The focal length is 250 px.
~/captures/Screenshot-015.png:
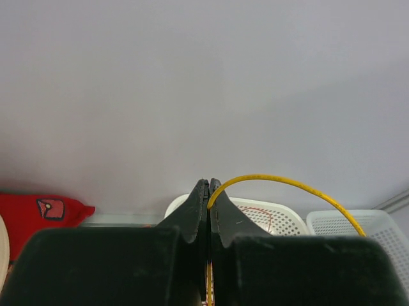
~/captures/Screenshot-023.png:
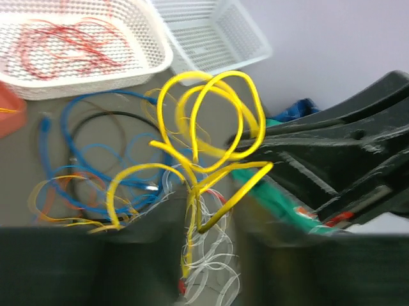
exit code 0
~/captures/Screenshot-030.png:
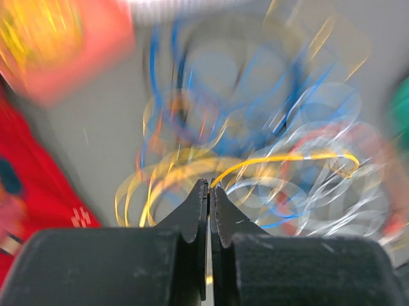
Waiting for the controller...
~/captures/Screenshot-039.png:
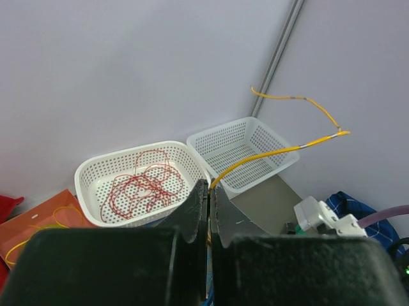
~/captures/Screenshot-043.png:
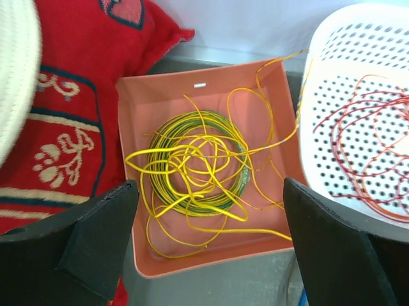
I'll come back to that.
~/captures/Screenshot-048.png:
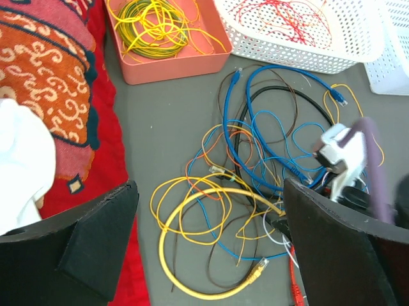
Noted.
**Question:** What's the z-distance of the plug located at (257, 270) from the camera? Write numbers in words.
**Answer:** thirty-seven centimetres

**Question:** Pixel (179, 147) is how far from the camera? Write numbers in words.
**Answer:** forty-one centimetres

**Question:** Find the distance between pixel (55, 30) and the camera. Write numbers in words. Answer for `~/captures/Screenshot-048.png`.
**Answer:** twenty-seven centimetres

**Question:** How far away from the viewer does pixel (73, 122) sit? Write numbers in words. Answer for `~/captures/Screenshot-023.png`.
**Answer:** forty-nine centimetres

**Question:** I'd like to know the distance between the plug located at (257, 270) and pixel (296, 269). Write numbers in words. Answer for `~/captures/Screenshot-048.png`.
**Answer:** eight centimetres

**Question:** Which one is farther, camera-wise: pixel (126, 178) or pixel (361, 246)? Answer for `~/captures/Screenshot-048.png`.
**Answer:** pixel (126, 178)

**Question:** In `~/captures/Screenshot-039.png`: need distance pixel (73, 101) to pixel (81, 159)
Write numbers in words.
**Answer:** nineteen centimetres

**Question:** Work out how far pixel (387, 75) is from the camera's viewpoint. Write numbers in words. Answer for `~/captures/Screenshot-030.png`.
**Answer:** forty-five centimetres

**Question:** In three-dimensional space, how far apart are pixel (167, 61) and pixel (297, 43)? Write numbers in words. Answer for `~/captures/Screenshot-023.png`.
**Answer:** forty centimetres

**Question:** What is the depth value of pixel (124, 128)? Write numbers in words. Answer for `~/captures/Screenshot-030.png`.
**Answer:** thirty-seven centimetres

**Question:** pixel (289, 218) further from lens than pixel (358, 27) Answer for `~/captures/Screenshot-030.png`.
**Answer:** no

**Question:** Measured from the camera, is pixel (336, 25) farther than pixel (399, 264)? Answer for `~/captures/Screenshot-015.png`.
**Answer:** no

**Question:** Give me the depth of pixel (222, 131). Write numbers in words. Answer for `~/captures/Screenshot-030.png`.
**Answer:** thirty-nine centimetres

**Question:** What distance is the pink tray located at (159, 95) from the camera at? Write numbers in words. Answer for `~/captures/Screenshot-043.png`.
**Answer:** thirty centimetres

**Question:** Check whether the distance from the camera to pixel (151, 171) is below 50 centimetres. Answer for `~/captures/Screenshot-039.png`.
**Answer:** no

